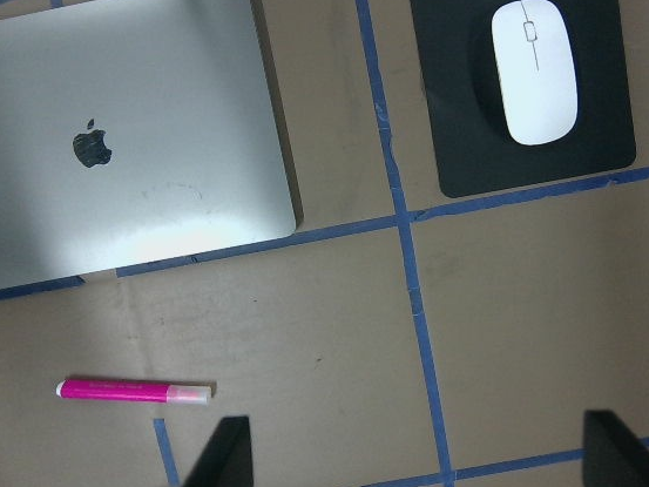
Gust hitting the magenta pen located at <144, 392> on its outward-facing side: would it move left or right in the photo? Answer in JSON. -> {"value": "right"}
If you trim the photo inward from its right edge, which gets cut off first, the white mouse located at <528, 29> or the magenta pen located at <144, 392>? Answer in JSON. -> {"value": "the white mouse"}
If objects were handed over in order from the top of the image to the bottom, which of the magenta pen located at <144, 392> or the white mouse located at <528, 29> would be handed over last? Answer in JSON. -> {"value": "the magenta pen"}
